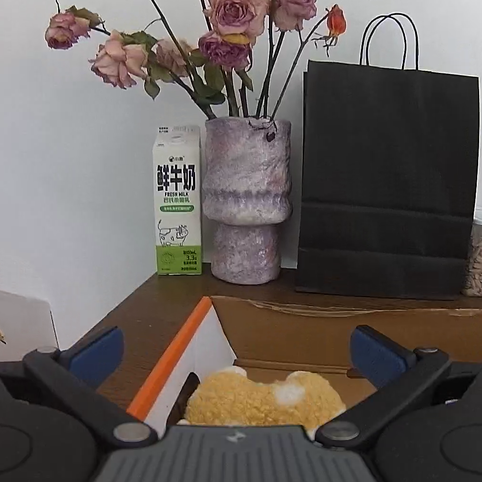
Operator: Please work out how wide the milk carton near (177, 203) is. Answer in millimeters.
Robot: 72
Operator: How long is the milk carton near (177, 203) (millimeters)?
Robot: 235
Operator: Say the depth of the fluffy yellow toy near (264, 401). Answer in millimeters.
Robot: 201
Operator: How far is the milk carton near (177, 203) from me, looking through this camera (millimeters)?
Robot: 539
